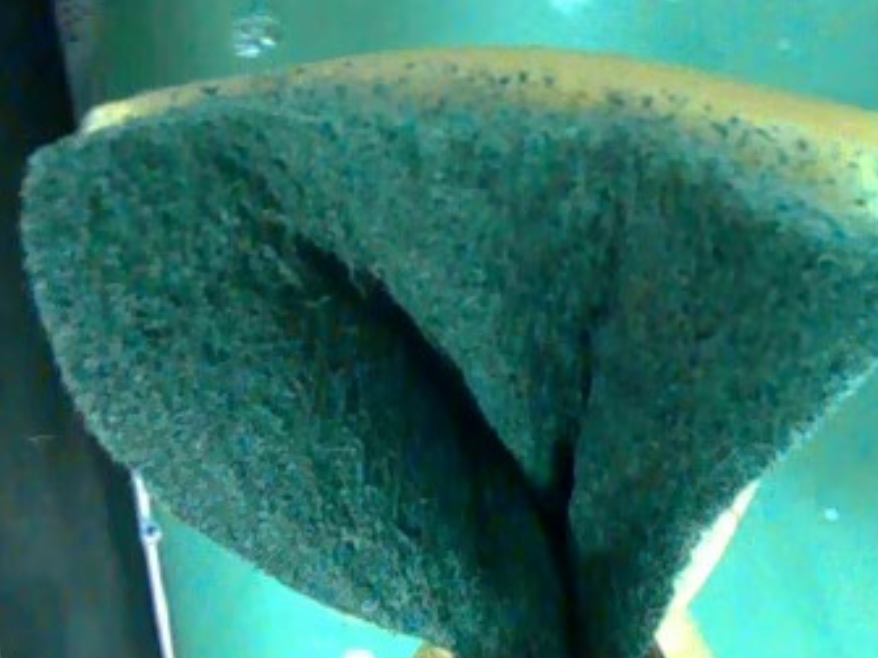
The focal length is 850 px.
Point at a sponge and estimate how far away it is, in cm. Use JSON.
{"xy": [470, 292], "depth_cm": 6.7}
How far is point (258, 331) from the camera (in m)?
0.067
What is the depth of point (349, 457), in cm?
6.9
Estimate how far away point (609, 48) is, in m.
0.141
